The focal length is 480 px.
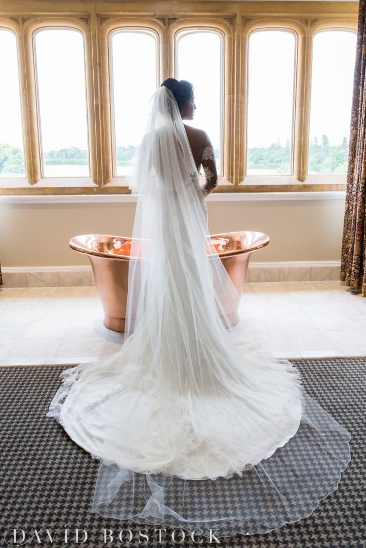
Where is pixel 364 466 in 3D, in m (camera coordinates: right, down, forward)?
(0.78, 0.83, 2.09)

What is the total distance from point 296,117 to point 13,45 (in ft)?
9.50

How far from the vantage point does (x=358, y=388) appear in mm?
2807

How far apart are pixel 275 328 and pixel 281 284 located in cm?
131

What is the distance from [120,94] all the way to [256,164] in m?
1.55

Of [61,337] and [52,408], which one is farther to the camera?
[61,337]

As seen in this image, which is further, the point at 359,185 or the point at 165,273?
the point at 359,185

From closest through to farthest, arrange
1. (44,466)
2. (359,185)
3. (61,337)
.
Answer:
(44,466) → (61,337) → (359,185)

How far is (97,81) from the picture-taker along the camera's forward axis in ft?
15.4

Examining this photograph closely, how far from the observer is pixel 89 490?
1.97 m

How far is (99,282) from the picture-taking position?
372cm

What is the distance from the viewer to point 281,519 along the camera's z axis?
1776 mm

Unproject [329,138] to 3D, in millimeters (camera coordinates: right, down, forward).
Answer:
(1523, -1414, 5031)

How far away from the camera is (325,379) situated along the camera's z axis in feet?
9.61

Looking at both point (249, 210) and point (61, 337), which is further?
point (249, 210)

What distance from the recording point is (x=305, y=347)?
3422mm

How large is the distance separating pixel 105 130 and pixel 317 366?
3.12m

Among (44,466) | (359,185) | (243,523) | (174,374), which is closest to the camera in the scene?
(243,523)

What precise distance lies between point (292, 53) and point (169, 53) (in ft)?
4.05

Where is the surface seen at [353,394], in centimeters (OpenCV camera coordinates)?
(97, 68, 274)

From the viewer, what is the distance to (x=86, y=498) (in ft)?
6.29

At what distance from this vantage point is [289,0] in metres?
4.65

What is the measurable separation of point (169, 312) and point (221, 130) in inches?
115
